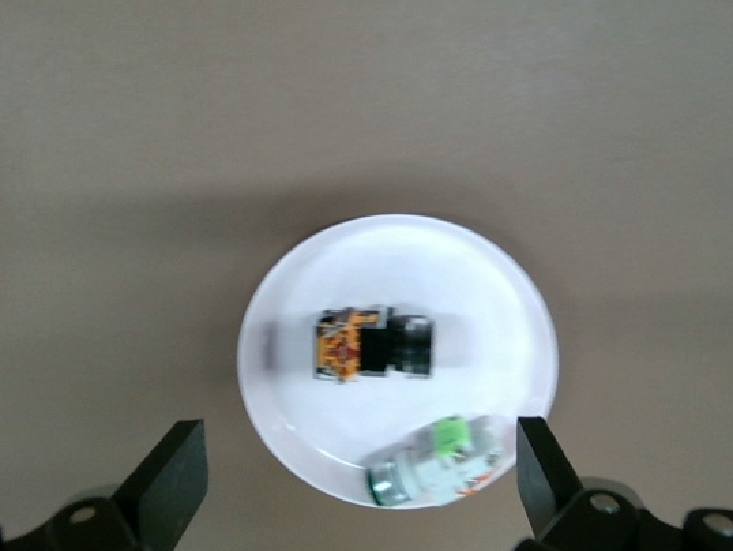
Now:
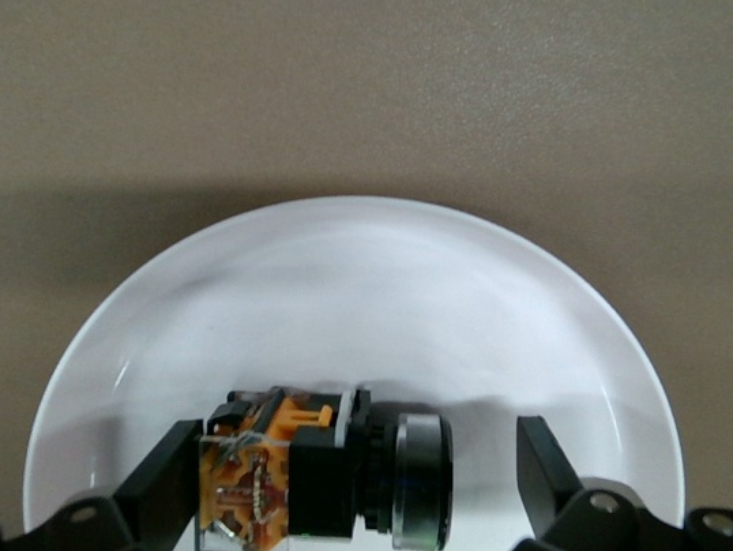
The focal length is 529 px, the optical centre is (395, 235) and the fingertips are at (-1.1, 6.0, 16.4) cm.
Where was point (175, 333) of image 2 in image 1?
[300, 281]
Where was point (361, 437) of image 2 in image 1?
[391, 325]
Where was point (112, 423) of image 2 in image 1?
[272, 323]
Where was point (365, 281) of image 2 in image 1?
[391, 253]
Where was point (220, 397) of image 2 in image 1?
[321, 311]
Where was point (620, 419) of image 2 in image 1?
[525, 319]
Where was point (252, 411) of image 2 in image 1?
[339, 316]
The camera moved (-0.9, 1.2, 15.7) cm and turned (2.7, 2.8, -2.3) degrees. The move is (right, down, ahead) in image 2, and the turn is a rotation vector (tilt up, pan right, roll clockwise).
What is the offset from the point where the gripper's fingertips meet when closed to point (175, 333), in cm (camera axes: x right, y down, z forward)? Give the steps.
Same point in image 1: (300, 281)
Lens distortion: small
With the camera's turn undone = (300, 281) rotated by (-2.7, -2.8, 2.3) degrees = (270, 302)
Parallax in x = 270 - 175 = 95 px
Pixels from centre = 270 - 395 = -125 px
Depth = (focal length * move right - pixels from centre * move ahead) / parallax = (529 * (-0.9) - (-125) * 15.7) / 95 = (-476.1 - (-1962.5)) / 95 = 1486.4 / 95 = 15.6 cm
Right of the camera = (x - centre x) * depth / focal length = (175 - 395) * 15.6 / 529 = -6.5 cm
Down from the camera = (y - centre y) * depth / focal length = (333 - 235) * 15.6 / 529 = 2.9 cm
Offset = (right, down, depth) - fingertips = (-6.5, 2.9, 15.6) - (-1.1, 6.0, 16.4) = (-5.4, -3.1, -0.8) cm
Would the fingertips close on that exact spot? no
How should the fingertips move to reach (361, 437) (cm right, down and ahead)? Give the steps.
Same point in image 1: (391, 325)
Lens distortion: small
With the camera's turn undone = (391, 325) rotated by (-2.7, -2.8, 2.3) degrees = (361, 350)
Parallax in y = 350 - 437 = -87 px
Pixels from centre = 350 - 235 = 115 px
Depth = (focal length * move down - pixels from centre * move ahead) / parallax = (529 * 1.2 - 115 * 15.7) / (-87) = (634.8 - 1805.5) / (-87) = -1170.7 / (-87) = 13.5 cm
Right of the camera = (x - centre x) * depth / focal length = (361 - 395) * 13.5 / 529 = -0.9 cm
Down from the camera = (y - centre y) * depth / focal length = (437 - 235) * 13.5 / 529 = 5.2 cm
Offset = (right, down, depth) - fingertips = (-0.9, 5.2, 13.5) - (-1.1, 6.0, 16.4) = (0.2, -0.8, -2.9) cm
Would the fingertips close on that exact spot? maybe
